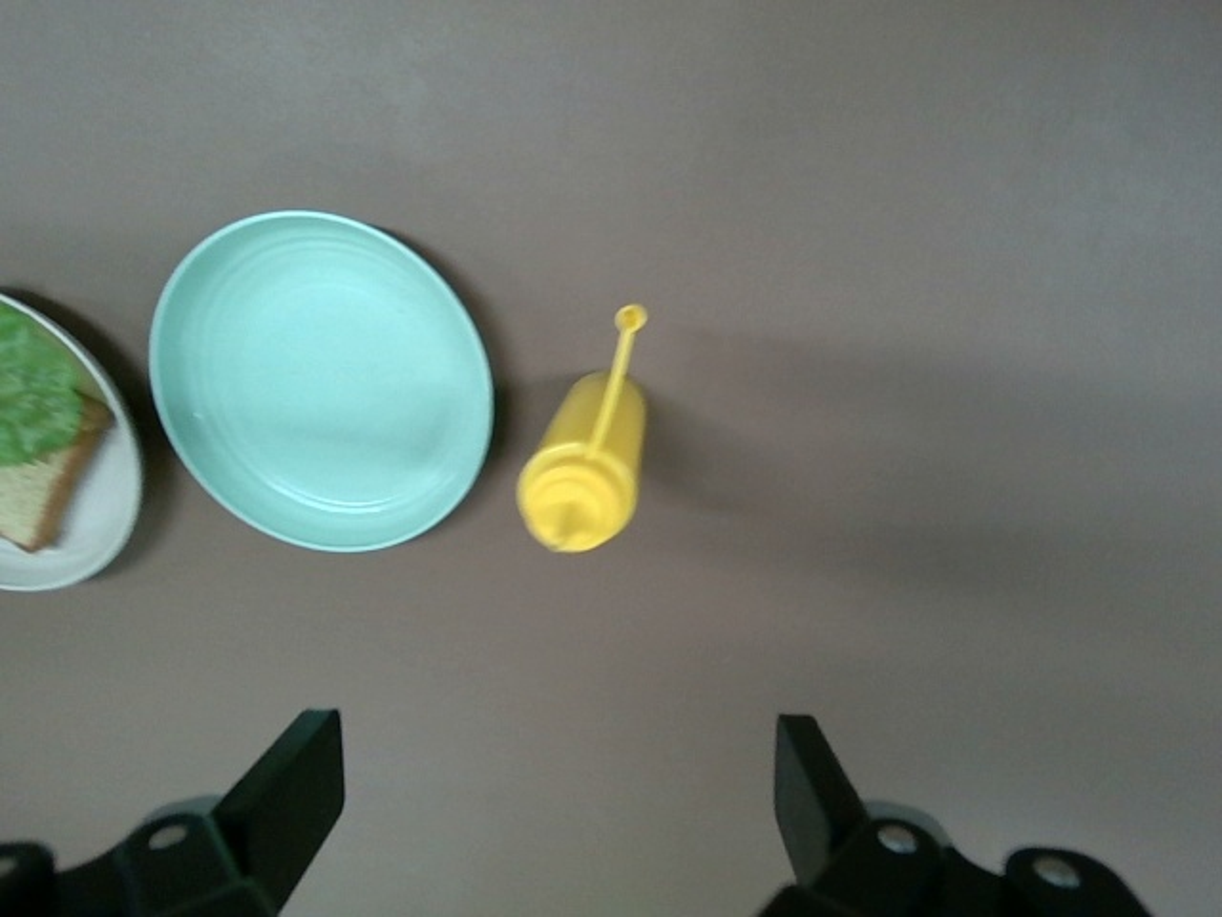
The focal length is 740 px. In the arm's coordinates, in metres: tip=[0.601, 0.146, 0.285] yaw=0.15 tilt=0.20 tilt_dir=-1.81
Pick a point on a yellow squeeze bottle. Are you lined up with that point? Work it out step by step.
Yellow squeeze bottle: pixel (579, 482)
Going straight down, the gripper lands at: (611, 507)
Offset right in the image ~ -0.012 m
Offset up in the image ~ 0.011 m
Image right, in the arm's axes = (cos(yaw), sin(yaw)) = (cos(0.15), sin(0.15)) = (0.989, 0.149)
Image up, in the arm's axes = (-sin(yaw), cos(yaw)) = (-0.149, 0.989)
Move = offset right * image right + offset up * image up = -0.012 * (0.989, 0.149) + 0.011 * (-0.149, 0.989) = (-0.014, 0.009) m
Goal = tip + move = (0.601, 0.146) + (-0.014, 0.009) = (0.587, 0.155) m
Length of the move = sqrt((-0.014)**2 + 0.009**2) = 0.017 m
Lined up (within 0.02 m)? 0.017 < 0.02, so yes
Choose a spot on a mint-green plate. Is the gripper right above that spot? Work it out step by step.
Mint-green plate: pixel (319, 363)
Going straight down, the gripper lands at: (611, 507)
Offset right in the image ~ -0.182 m
Offset up in the image ~ 0.034 m
Image right, in the arm's axes = (cos(yaw), sin(yaw)) = (cos(0.15), sin(0.15)) = (0.989, 0.149)
Image up, in the arm's axes = (-sin(yaw), cos(yaw)) = (-0.149, 0.989)
Move = offset right * image right + offset up * image up = -0.182 * (0.989, 0.149) + 0.034 * (-0.149, 0.989) = (-0.185, 0.007) m
Goal = tip + move = (0.601, 0.146) + (-0.185, 0.007) = (0.416, 0.153) m
Length of the move = sqrt((-0.185)**2 + 0.007**2) = 0.185 m
Lined up (within 0.02 m)? 0.185 >= 0.02, so no
